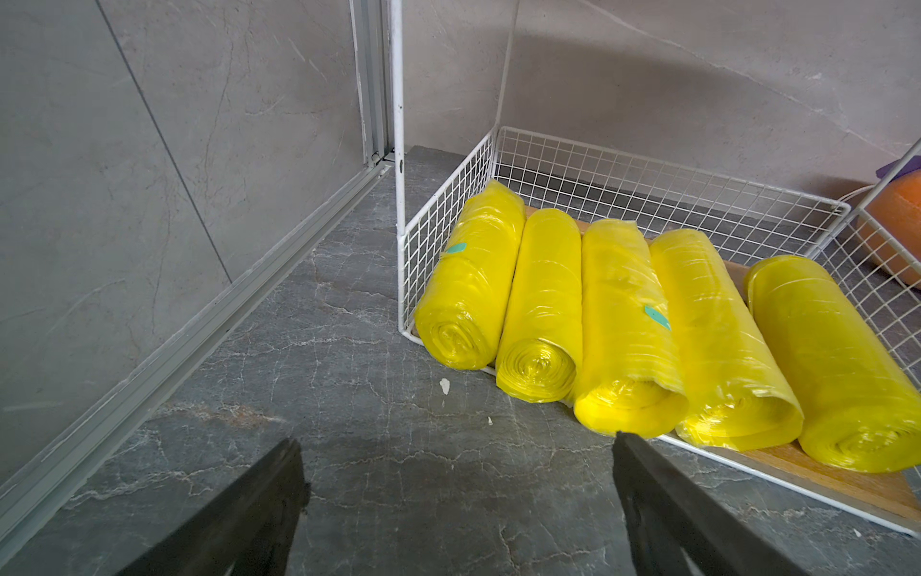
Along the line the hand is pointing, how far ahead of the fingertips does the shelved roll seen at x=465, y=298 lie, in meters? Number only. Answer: 0.089
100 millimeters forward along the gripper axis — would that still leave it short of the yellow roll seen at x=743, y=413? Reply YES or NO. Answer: NO
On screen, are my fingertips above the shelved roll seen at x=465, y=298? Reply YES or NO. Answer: NO
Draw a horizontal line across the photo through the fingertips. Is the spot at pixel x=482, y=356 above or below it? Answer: above
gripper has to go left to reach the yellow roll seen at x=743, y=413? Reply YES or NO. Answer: NO
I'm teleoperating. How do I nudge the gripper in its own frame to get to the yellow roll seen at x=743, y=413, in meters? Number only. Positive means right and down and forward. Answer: 0.149, 0.048, 0.057
